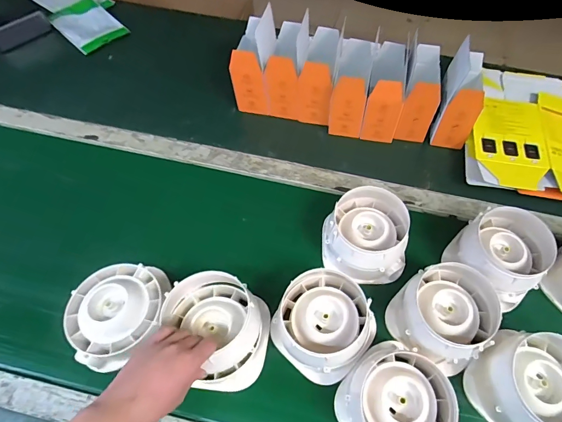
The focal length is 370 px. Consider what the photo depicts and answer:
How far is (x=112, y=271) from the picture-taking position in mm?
567

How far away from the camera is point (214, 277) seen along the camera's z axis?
1.692 ft

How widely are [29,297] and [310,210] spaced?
46.1 centimetres

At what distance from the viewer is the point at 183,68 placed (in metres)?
0.836

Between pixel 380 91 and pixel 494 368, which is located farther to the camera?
pixel 380 91

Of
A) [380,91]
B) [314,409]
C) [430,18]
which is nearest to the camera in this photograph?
[314,409]

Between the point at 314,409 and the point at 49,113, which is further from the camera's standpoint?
the point at 49,113

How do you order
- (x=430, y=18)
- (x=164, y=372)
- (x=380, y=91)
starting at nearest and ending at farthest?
(x=164, y=372), (x=380, y=91), (x=430, y=18)

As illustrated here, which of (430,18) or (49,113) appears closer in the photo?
(49,113)

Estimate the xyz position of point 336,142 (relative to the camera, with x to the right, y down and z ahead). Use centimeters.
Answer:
(11.5, -14.0, 73.9)

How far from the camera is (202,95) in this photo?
0.808 m

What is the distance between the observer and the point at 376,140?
71.7 centimetres

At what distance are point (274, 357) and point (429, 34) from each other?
2.053 metres

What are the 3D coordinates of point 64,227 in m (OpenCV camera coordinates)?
(-0.362, 0.028, 0.660)

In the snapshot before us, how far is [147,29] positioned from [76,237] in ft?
1.743

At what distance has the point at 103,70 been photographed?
33.78 inches

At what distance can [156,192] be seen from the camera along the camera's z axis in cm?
67.2

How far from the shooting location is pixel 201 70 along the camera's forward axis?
82.7 centimetres

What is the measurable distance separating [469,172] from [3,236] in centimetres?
81.5

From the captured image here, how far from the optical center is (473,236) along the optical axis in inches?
20.54

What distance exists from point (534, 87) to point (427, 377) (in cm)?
62.2

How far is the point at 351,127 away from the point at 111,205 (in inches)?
17.92

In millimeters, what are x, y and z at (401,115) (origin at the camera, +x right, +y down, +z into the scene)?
(222, -173, 649)
